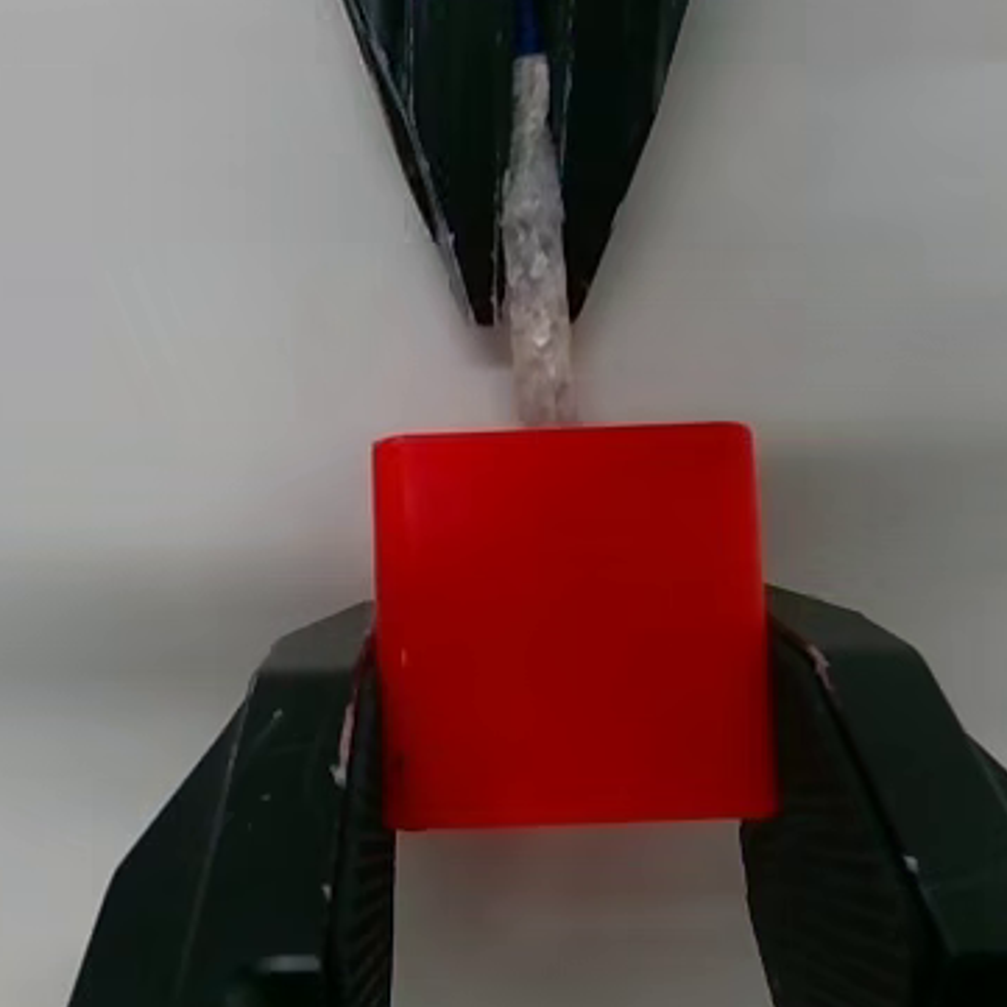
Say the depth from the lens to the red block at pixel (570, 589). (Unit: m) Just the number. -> 0.079
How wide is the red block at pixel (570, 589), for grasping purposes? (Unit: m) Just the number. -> 0.028
